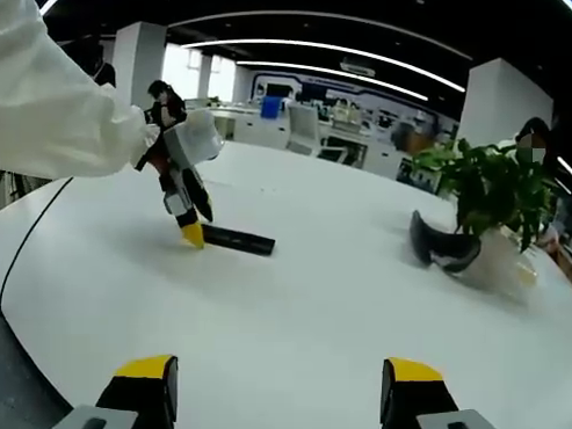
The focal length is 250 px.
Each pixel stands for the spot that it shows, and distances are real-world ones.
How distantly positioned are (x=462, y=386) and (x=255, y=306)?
297mm

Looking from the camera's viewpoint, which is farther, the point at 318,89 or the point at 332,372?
the point at 318,89

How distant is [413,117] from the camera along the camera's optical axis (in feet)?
13.86

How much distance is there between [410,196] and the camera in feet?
2.87

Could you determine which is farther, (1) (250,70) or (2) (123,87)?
(1) (250,70)

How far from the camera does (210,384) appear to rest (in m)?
0.18

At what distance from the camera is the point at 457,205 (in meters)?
0.46

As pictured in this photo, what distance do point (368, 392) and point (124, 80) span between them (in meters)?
4.03

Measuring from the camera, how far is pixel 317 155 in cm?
202.0

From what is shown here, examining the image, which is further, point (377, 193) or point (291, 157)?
point (291, 157)

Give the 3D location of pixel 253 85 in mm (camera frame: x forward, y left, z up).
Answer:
(5024, 706, 2988)

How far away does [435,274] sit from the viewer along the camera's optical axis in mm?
413

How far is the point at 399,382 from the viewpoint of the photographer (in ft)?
0.24

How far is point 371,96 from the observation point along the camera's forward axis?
4.50 m

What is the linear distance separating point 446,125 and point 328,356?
529.4 cm

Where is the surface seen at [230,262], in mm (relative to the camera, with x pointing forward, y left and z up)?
(354, 83, -71)

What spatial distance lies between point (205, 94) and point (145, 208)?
16.836 ft
